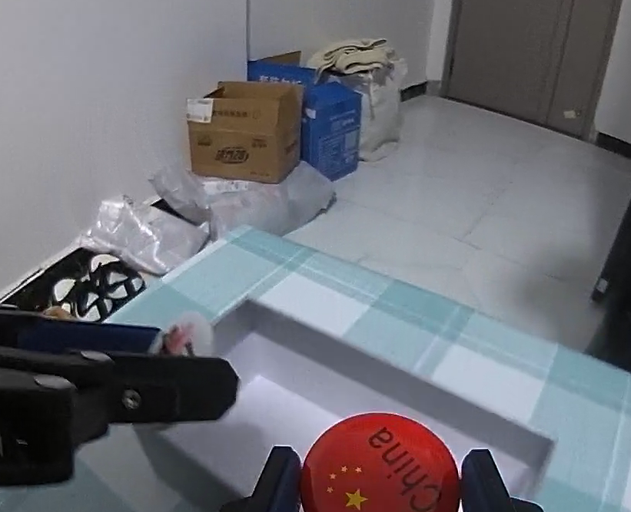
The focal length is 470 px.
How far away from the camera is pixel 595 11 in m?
1.76

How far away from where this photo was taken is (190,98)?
1230 millimetres

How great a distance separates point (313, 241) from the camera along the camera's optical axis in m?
1.21

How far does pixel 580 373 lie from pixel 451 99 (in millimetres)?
2426

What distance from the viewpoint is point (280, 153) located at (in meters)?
1.16

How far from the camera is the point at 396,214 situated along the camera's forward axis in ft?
4.37

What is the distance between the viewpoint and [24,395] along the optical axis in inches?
2.57

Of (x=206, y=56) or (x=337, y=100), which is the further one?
(x=337, y=100)

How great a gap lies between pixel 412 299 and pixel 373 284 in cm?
3.4

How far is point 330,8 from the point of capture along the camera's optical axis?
1566mm

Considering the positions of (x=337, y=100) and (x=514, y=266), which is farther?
(x=337, y=100)

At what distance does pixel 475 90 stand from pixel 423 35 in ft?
1.35

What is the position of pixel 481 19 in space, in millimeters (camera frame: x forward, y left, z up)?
(2142, -795, 1266)

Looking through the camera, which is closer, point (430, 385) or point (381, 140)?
point (430, 385)

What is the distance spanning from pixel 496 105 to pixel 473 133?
498 mm

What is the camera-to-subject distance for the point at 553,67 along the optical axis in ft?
6.66

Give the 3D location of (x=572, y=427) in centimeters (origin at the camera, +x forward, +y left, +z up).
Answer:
(25.1, -16.0, -10.4)
